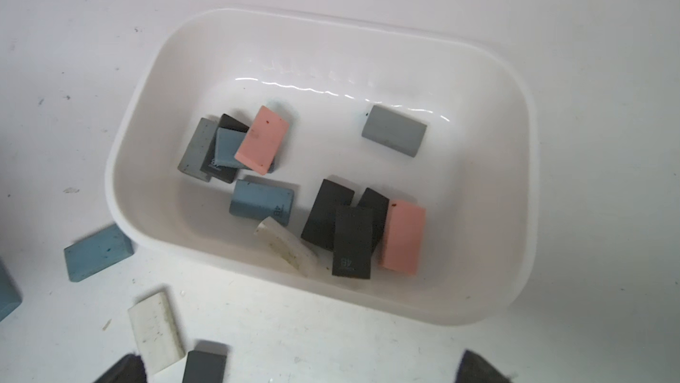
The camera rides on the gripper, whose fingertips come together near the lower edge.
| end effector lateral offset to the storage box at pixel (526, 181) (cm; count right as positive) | +13 |
